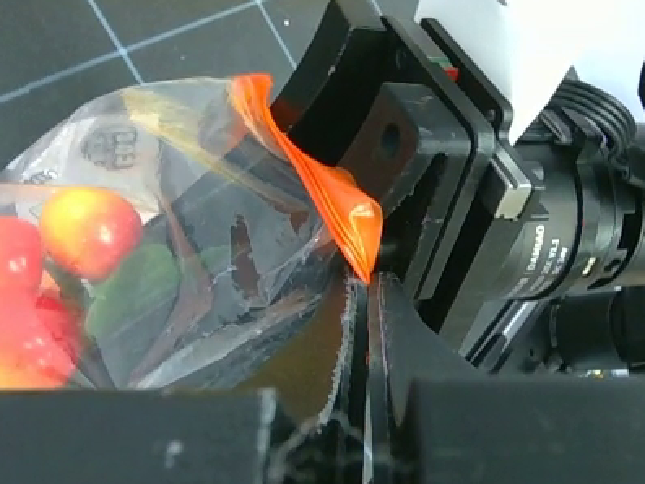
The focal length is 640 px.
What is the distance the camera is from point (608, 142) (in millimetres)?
181

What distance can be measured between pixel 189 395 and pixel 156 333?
0.425 ft

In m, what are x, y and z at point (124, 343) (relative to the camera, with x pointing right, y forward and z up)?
(-0.049, 0.164, -0.025)

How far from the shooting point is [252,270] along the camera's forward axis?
154mm

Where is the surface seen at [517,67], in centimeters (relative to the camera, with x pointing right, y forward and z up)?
(4.3, 13.7, 3.9)

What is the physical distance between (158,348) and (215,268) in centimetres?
2.4

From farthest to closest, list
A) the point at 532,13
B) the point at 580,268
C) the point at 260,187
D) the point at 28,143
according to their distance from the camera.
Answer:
the point at 28,143
the point at 580,268
the point at 260,187
the point at 532,13

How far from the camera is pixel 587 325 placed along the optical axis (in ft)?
1.589

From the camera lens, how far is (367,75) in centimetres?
16.4

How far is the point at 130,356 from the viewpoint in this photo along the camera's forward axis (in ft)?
0.537

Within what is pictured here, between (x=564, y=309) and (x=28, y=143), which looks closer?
(x=28, y=143)

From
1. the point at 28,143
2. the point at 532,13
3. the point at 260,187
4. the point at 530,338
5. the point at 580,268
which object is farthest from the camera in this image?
the point at 530,338

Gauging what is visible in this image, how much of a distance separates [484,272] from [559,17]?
0.062 meters

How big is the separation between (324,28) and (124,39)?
218 mm

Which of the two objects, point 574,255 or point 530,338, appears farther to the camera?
point 530,338

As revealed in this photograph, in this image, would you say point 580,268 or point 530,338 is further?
point 530,338

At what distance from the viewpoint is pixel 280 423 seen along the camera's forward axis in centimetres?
3.9

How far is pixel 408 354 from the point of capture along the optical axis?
9.1 centimetres

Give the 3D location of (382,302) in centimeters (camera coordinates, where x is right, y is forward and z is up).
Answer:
(1.1, 11.7, -1.1)

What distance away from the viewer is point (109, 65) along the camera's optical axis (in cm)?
34.2

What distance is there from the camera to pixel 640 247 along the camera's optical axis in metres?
0.181

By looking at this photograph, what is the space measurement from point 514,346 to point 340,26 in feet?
1.261

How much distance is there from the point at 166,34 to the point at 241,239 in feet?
0.816
